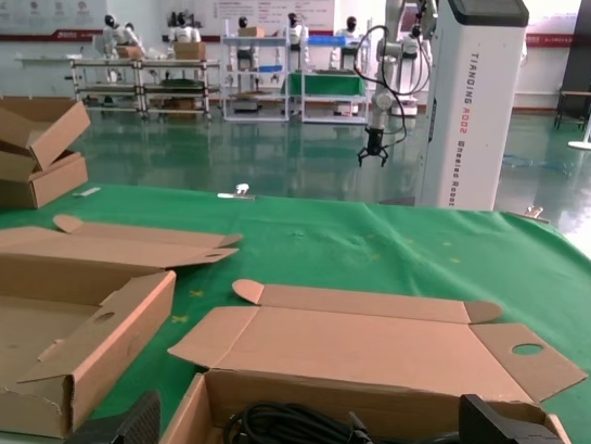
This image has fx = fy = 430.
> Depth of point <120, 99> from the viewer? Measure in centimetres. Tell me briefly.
The distance from the camera to point <120, 99> is 619 cm.
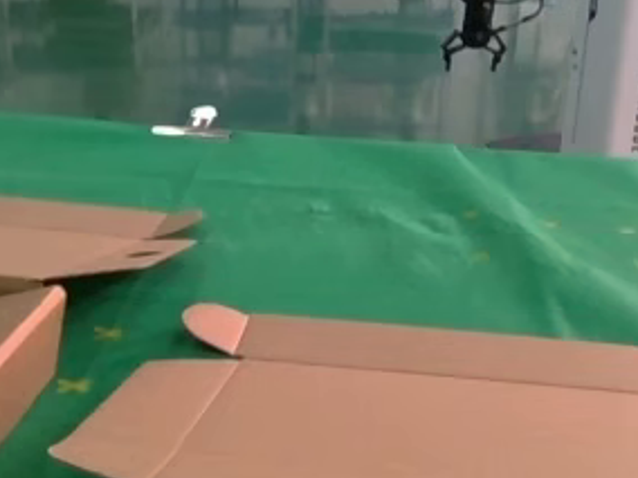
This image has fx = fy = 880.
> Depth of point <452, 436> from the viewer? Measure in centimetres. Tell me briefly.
The distance from the camera to point <452, 436> is 39 cm.
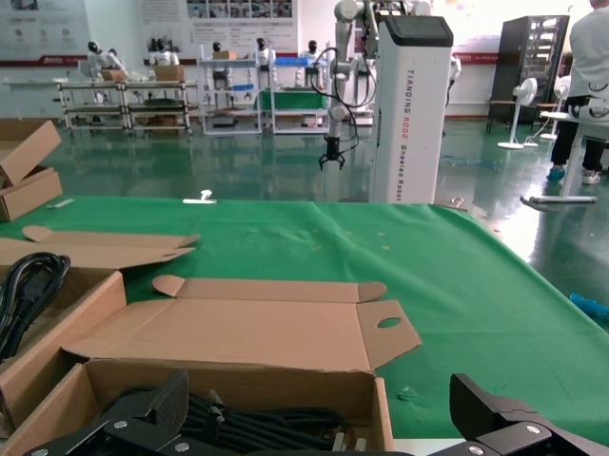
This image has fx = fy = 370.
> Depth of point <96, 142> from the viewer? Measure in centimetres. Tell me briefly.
The distance from the camera to point <96, 142> is 534 cm.
